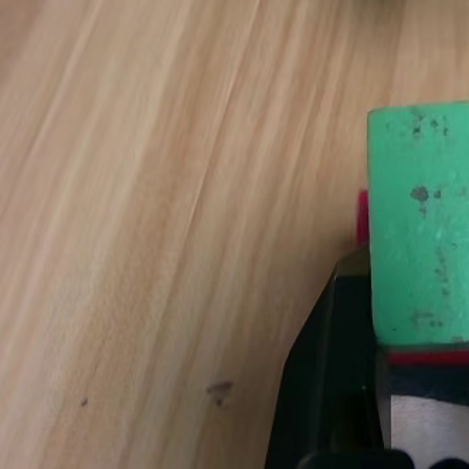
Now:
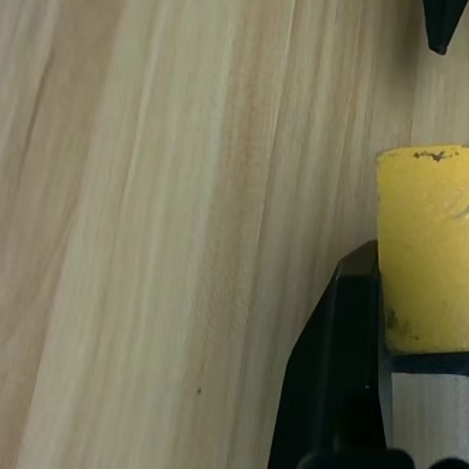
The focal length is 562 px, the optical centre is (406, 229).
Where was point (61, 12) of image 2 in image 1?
out of view
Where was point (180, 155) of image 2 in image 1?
[109, 115]
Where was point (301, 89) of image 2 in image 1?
[263, 59]
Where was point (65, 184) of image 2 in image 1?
out of view
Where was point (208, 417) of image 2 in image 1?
[93, 435]
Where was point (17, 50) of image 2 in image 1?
out of view
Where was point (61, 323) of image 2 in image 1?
out of view
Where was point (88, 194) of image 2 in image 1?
out of view
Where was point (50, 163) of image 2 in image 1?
out of view
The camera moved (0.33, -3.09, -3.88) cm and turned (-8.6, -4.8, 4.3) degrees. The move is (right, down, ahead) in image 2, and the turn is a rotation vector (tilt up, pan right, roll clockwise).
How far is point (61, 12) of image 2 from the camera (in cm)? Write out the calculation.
In image 1: out of view, so can't triangulate
Depth ≈ 25.6 cm
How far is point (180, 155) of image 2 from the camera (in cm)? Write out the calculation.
In image 1: (109, 115)
Lens distortion: small
Without the rotation = (109, 115) rotated by (8.6, 4.8, -4.3) degrees = (146, 52)
Shift in y = 52 − 155 = -103 px
Pixels from centre = 52 − 229 = -177 px
Depth = (focal length × move down − pixels from centre × move ahead) / shift = (562 × (-3.09) − (-177) × (-3.88)) / (-103) = (-1736.58 − 686.76) / (-103) = -2423.34 / (-103) = 23.5 cm
